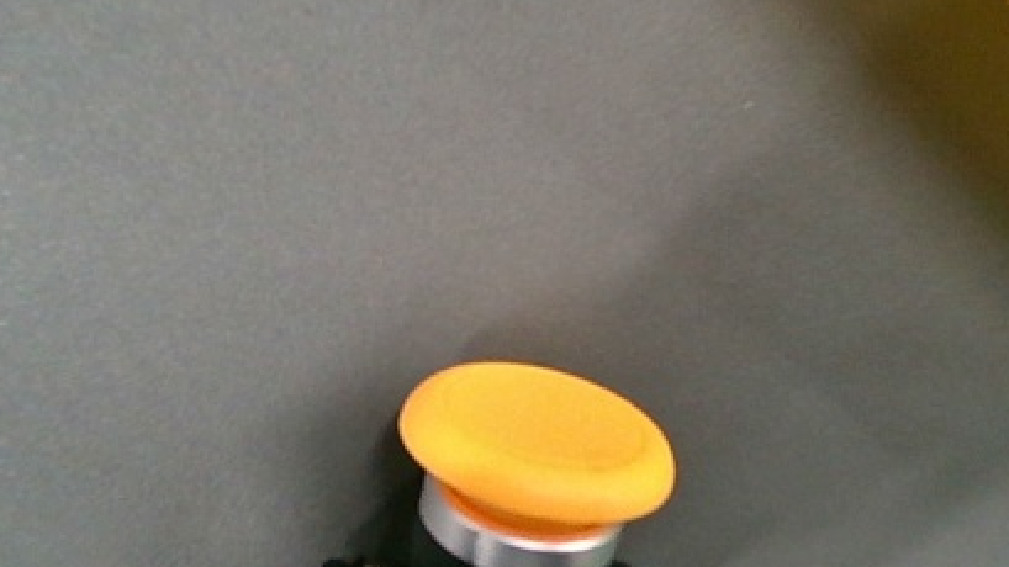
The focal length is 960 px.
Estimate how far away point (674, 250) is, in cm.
15.5
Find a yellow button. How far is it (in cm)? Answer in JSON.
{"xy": [539, 447], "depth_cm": 13.4}
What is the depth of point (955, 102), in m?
0.154
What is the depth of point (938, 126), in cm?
15.5
